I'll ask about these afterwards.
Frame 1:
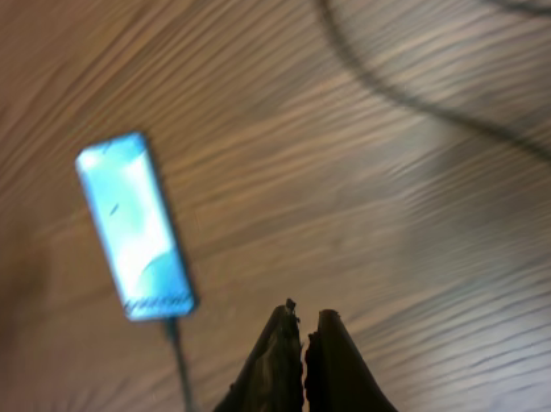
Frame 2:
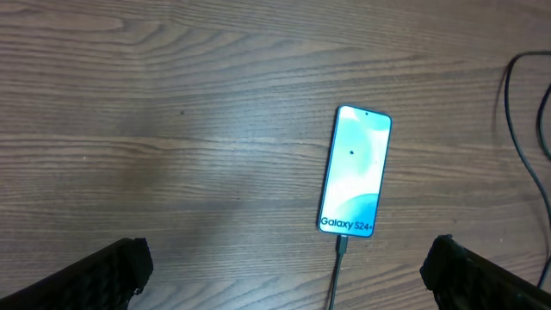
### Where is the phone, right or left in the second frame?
right

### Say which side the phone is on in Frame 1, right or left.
left

